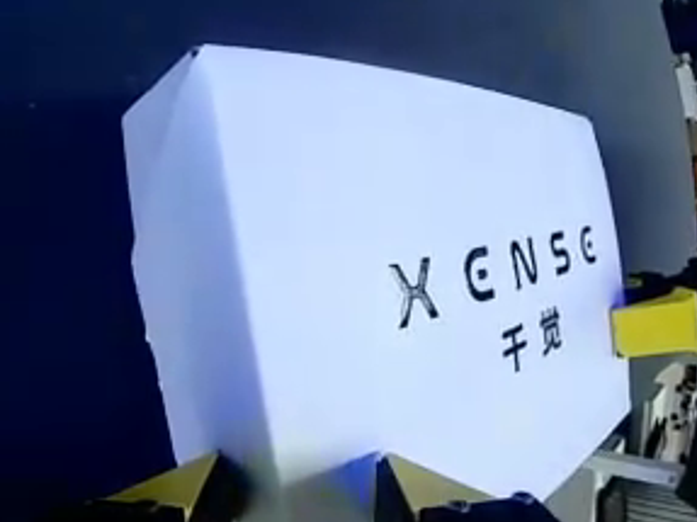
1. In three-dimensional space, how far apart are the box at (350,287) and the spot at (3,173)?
~8.7 cm
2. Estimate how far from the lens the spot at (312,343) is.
~9.9 cm
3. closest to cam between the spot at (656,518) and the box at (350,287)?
the box at (350,287)
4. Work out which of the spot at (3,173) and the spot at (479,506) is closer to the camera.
the spot at (479,506)
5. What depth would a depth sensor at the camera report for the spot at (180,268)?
~10.6 cm
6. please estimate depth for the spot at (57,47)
~10.9 cm
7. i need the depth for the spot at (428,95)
~12.9 cm
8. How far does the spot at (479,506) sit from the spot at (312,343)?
~4.5 cm
